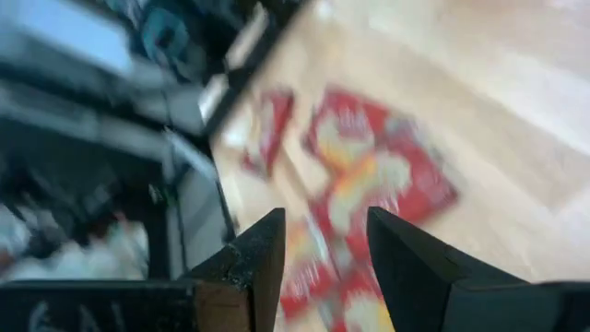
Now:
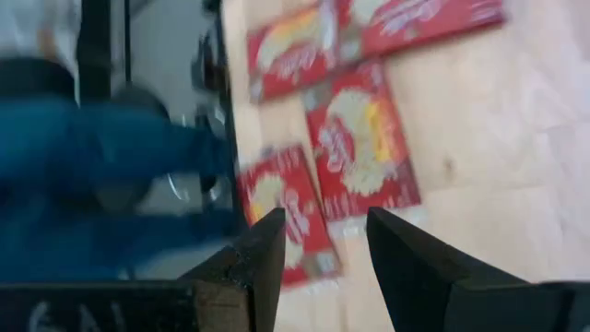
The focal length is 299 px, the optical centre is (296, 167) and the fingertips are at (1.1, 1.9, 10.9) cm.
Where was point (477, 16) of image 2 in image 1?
[438, 192]
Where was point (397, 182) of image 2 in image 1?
out of view
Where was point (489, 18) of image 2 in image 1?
[446, 192]
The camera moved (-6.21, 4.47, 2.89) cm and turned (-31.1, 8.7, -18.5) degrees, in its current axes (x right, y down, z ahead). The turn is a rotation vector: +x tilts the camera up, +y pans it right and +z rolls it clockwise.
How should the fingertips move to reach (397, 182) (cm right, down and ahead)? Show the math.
Match in image 1: out of view, so can't triangulate
Estimated depth ≈ 29.2 cm
Right of the camera = (x - centre x) × depth / focal length = (397 - 296) × 29.2 / 299 = 9.9 cm
Down from the camera = (y - centre y) × depth / focal length = (182 - 167) × 29.2 / 299 = 1.5 cm
Offset = (right, down, depth) - fingertips = (9.9, 1.5, 29.2) - (1.1, 1.9, 10.9) = (8.8, -0.4, 18.3) cm
Would closing now pinch that exact spot? no
